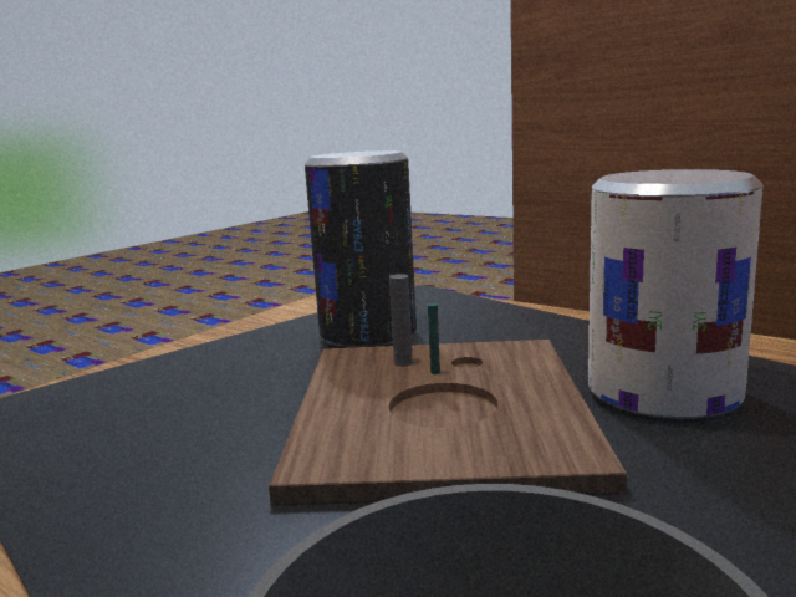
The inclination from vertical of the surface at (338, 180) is 0 degrees.
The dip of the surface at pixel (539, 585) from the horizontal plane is 84 degrees.
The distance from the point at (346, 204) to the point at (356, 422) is 5.8 inches.
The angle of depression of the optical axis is 15 degrees.
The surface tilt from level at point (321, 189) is 90 degrees.
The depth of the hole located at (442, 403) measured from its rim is 0.2 inches.
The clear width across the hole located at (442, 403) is 2.1 inches.
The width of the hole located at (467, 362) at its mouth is 0.7 inches.
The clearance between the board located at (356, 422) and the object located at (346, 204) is 0.5 inches.
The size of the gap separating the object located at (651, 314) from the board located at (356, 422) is 0.3 inches.
